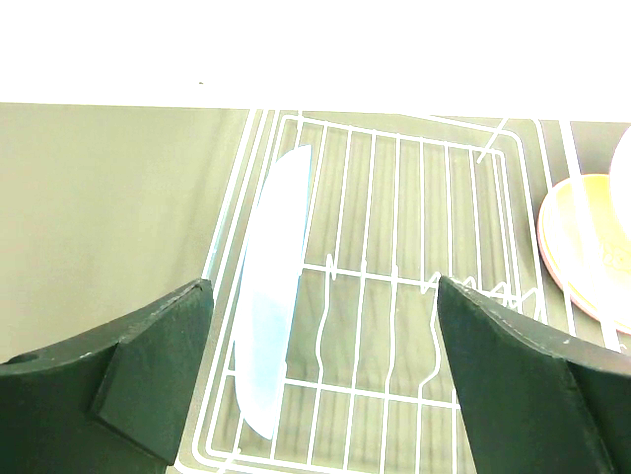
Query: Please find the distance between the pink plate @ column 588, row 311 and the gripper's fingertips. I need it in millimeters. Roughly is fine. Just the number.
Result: 367
